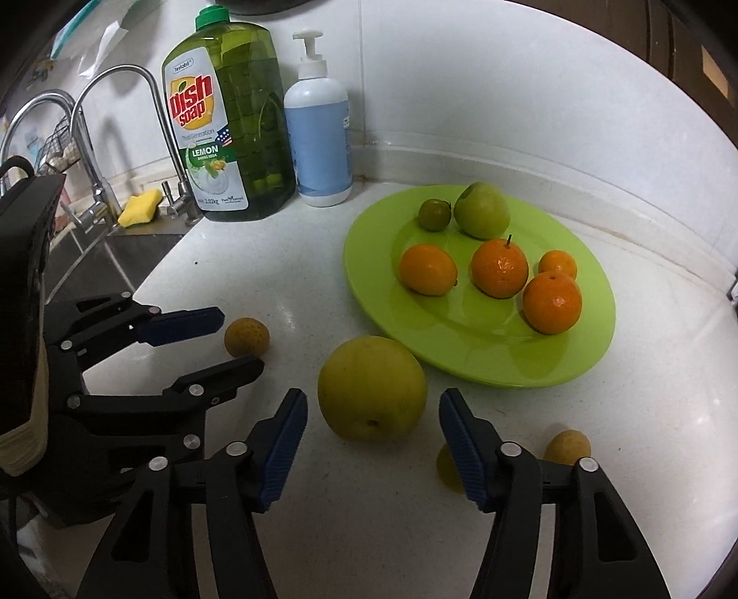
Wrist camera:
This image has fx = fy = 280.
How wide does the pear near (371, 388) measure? ~4.8 centimeters
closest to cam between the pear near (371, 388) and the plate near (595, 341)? the pear
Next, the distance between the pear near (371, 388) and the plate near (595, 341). ~15.4 centimeters
